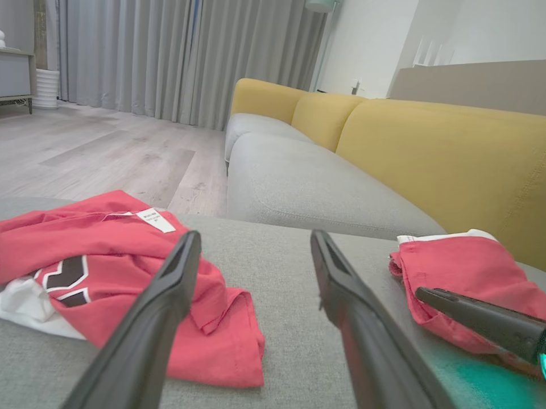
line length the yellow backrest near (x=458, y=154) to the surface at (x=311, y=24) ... 10.4 feet
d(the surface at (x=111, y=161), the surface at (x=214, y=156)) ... 2.7 feet
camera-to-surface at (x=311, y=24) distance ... 11.0 feet
